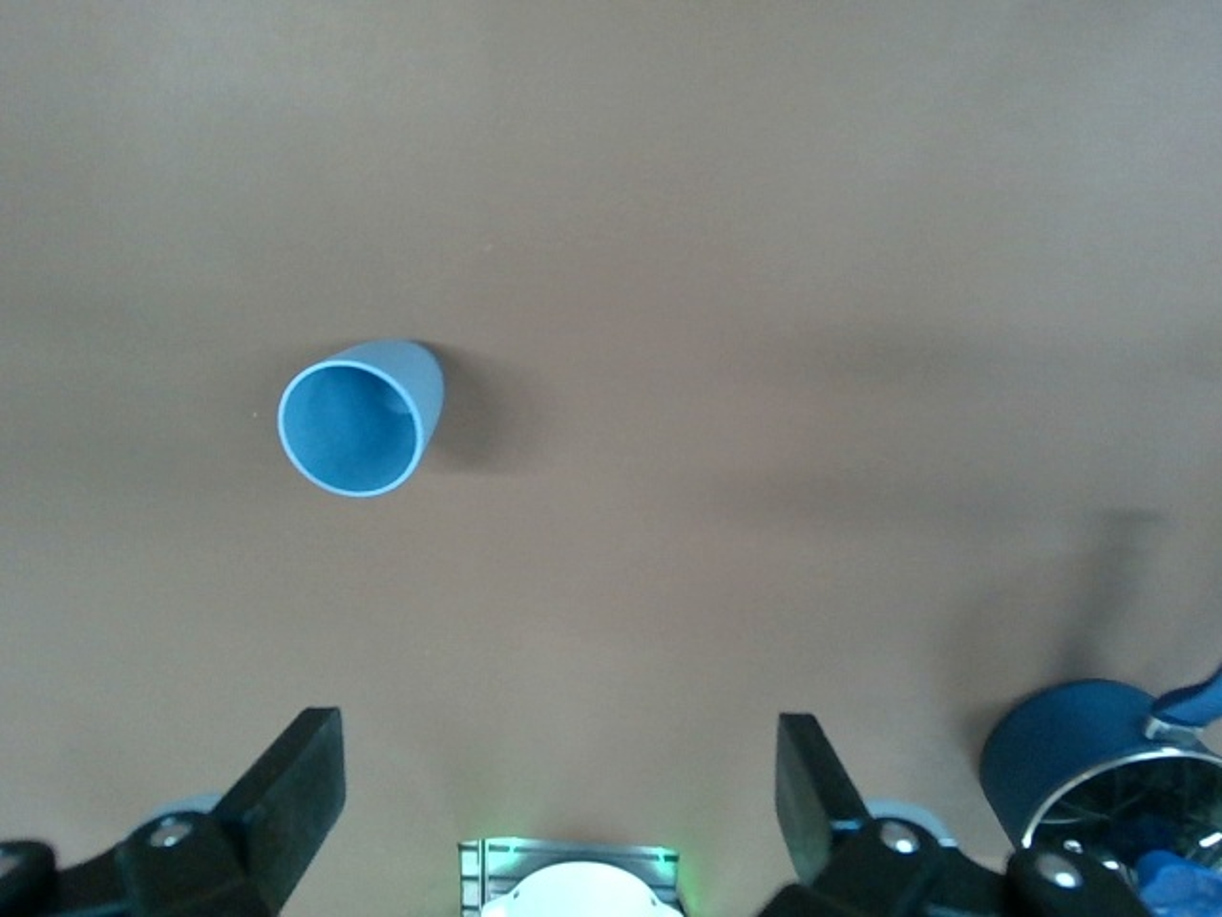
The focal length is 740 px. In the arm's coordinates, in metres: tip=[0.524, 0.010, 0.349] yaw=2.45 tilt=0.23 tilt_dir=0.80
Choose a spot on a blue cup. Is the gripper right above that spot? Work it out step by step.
Blue cup: pixel (358, 411)
Spot straight below the gripper: (602, 370)
Gap right in the picture ≈ -0.157 m
Gap up in the picture ≈ -0.018 m
Picture right, in the arm's axes = (cos(yaw), sin(yaw)) = (cos(2.45), sin(2.45)) = (-0.770, 0.638)
Picture up, in the arm's axes = (-sin(yaw), cos(yaw)) = (-0.638, -0.770)
Move = gap right × picture right + gap up × picture up = -0.157 × (-0.770, 0.638) + (-0.018) × (-0.638, -0.770) = (0.132, -0.086) m
Target = tip + move = (0.524, 0.010) + (0.132, -0.086) = (0.656, -0.076) m
Distance to move = √(0.132² + (-0.086)²) = 0.158 m
Lined up (within 0.02 m)? 0.158 ≥ 0.02, so no
